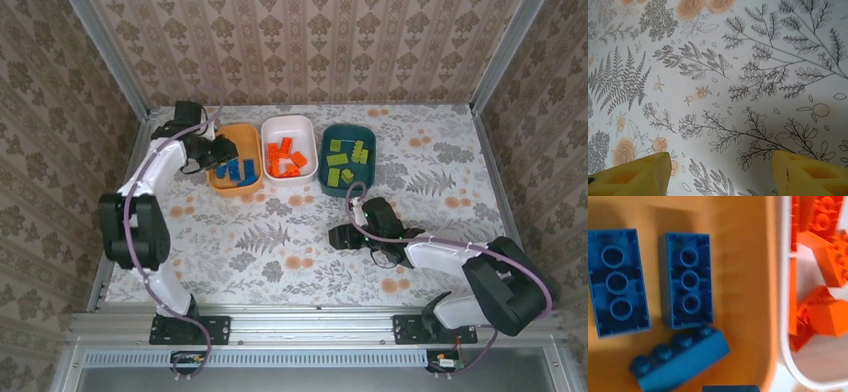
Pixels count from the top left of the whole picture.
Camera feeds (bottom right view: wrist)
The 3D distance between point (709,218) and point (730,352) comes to 4 inches.
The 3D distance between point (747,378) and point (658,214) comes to 5 inches.
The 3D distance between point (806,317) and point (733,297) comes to 3 inches.
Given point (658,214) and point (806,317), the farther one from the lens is point (806,317).
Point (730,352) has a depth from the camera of 9 inches.
